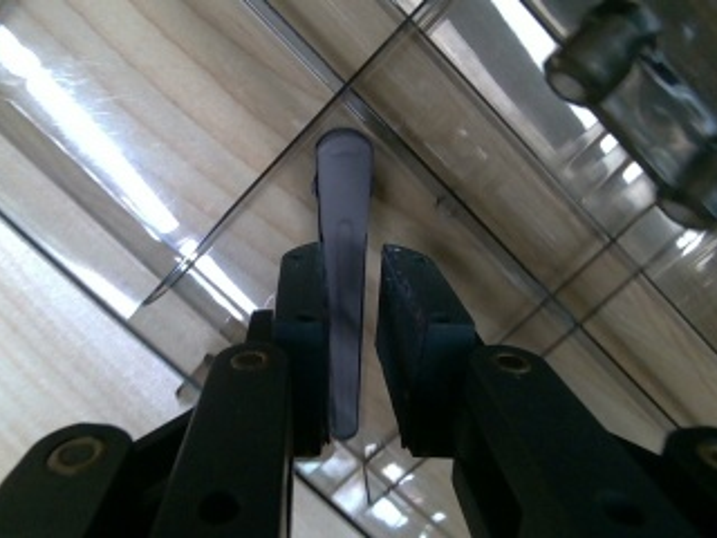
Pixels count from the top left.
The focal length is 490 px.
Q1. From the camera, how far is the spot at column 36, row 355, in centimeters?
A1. Around 12.2cm

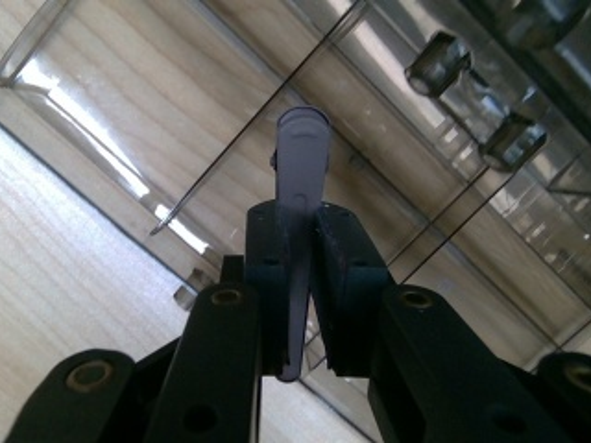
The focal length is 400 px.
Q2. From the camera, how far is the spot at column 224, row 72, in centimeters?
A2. Around 13.8cm

